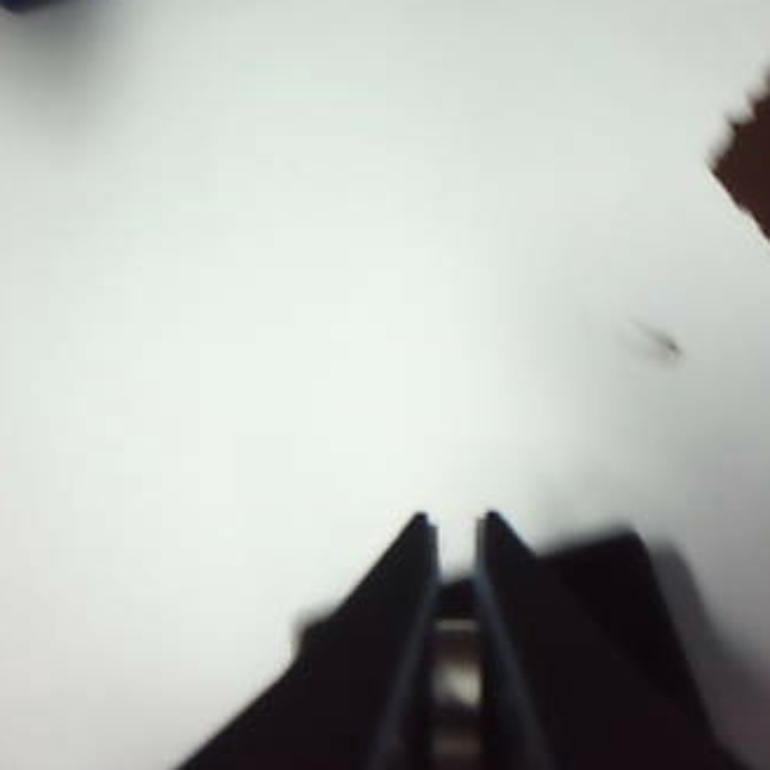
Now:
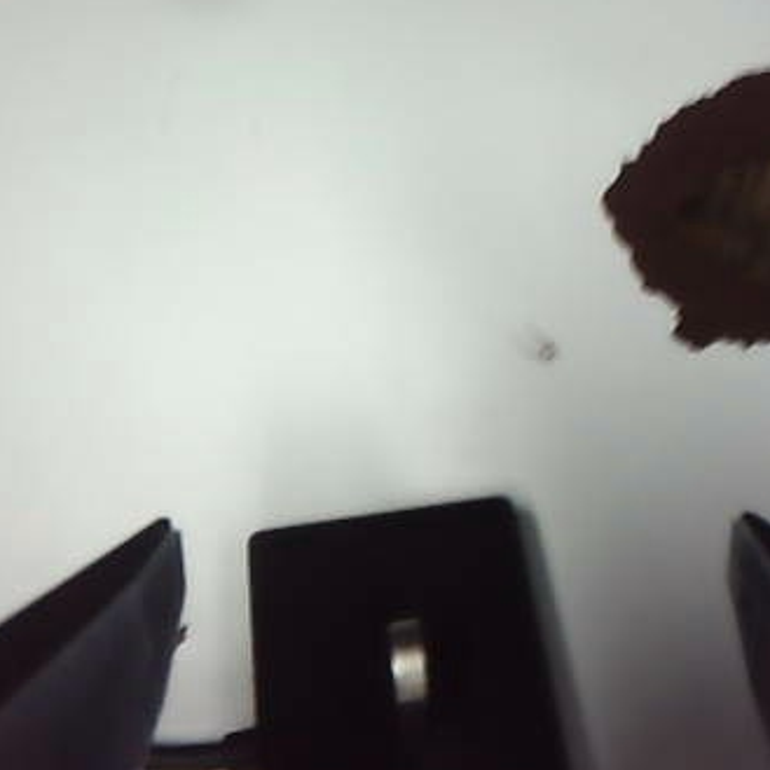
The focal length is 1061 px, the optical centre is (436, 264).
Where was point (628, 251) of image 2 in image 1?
[755, 219]
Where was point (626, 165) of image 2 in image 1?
[734, 126]
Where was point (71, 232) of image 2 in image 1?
[93, 309]
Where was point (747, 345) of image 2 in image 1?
out of view
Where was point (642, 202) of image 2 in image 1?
[763, 163]
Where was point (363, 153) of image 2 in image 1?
[416, 168]
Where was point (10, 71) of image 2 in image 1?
[33, 159]
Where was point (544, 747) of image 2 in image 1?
out of view
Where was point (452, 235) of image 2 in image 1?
[530, 237]
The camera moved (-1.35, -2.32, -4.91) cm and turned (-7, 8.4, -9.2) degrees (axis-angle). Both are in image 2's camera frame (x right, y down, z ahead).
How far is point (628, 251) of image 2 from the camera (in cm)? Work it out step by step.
Same point in image 1: (755, 219)
Lens distortion: small
With the camera's turn undone = (755, 219) rotated by (7, -8.4, 9.2) degrees = (607, 130)
Disparity in y = 130 - 251 = -121 px
Pixels from centre = 130 - 264 = -134 px
Depth = (focal length * move down - pixels from centre * move ahead) / disparity = (1061 * (-2.32) - (-134) * (-4.91)) / (-121) = (-2461.52 - 657.94) / (-121) = -3119.46 / (-121) = 25.8 cm
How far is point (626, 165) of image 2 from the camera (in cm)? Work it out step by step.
Same point in image 1: (734, 126)
Lens distortion: small
With the camera's turn undone = (734, 126) rotated by (7, -8.4, 9.2) degrees = (605, 35)
Disparity in y = 35 - 165 = -130 px
Pixels from centre = 35 - 264 = -229 px
Depth = (focal length * move down - pixels from centre * move ahead) / disparity = (1061 * (-2.32) - (-229) * (-4.91)) / (-130) = (-2461.52 - 1124.39) / (-130) = -3585.91 / (-130) = 27.6 cm
